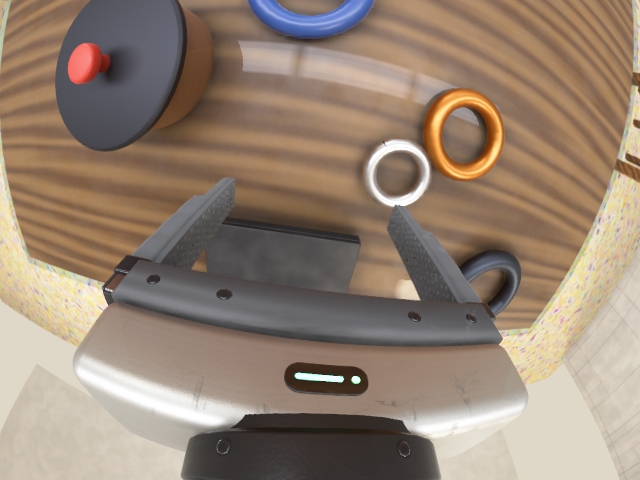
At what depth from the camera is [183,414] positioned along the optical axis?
0.129 ft

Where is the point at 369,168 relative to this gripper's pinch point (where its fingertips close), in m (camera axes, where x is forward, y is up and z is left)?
(0.079, 0.052, -0.061)

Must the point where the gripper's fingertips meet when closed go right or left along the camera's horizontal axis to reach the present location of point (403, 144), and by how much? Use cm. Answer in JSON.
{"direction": "right", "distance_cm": 9.9}

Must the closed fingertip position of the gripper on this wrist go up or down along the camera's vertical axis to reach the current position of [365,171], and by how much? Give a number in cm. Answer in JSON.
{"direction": "up", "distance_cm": 5.0}

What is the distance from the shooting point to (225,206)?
0.587 feet

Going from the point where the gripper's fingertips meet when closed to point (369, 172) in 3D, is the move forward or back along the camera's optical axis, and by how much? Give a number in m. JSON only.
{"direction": "forward", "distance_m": 0.081}

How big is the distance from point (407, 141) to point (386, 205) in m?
0.082

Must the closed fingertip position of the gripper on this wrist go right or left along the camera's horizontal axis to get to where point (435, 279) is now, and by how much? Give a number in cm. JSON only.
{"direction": "right", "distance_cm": 6.6}

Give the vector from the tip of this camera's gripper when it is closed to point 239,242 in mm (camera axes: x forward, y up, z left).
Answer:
(110, -32, 96)

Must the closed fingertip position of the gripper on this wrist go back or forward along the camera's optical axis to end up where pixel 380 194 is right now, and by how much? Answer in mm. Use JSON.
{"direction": "forward", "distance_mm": 95}

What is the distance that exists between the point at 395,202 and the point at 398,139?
77 mm

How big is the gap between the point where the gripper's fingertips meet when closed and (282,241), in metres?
0.122

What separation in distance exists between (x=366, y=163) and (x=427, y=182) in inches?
3.14

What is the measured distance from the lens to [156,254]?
0.310ft

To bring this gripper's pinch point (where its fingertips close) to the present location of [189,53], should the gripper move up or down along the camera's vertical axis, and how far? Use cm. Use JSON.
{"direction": "up", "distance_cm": 14.0}

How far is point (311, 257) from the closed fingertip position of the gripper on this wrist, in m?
0.133

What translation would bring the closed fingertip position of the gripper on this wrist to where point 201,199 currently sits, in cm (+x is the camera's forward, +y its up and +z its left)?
(-5.8, -0.4, 6.8)

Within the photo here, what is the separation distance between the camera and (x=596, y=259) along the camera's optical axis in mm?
1384

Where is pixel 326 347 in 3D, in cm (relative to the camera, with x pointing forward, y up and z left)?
(6.1, -2.7, -0.2)

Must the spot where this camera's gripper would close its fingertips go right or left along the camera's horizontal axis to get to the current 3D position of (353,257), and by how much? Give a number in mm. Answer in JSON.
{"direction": "right", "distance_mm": 47}
